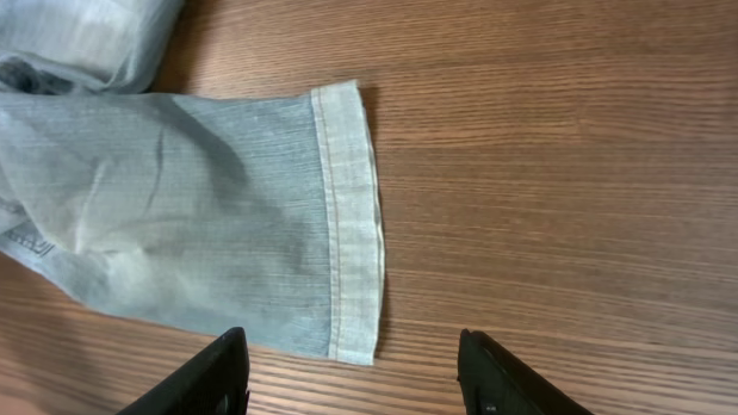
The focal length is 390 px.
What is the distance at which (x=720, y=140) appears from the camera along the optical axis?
0.21 meters

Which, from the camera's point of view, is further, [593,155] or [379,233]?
[379,233]

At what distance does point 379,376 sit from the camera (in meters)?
0.28

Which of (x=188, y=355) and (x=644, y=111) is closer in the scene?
(x=644, y=111)

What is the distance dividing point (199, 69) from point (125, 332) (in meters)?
0.24

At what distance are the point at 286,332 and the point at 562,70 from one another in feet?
0.85

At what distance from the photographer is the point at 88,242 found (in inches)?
12.51

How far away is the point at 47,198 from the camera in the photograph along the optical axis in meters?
0.31

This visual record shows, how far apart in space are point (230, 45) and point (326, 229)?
0.523 feet

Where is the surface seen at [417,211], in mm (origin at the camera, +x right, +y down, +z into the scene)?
(33, 3, 262)

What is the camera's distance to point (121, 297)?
33.9 centimetres

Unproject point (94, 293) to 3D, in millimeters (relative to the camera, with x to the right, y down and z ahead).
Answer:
(-246, 78, 340)

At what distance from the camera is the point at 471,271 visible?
10.02 inches

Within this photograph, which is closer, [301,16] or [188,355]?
[301,16]

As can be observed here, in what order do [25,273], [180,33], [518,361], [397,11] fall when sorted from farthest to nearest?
[25,273] > [180,33] > [397,11] > [518,361]

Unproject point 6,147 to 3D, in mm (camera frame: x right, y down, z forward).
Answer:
(-289, -48, 300)

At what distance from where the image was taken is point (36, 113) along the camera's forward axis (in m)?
0.30

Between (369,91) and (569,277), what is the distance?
176 millimetres

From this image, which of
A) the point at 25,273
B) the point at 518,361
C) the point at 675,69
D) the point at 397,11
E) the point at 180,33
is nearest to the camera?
the point at 518,361

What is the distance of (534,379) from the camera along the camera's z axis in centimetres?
6.8

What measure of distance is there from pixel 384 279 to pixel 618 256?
0.474 ft

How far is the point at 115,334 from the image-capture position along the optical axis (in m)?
0.35

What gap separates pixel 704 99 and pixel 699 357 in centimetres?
14.5
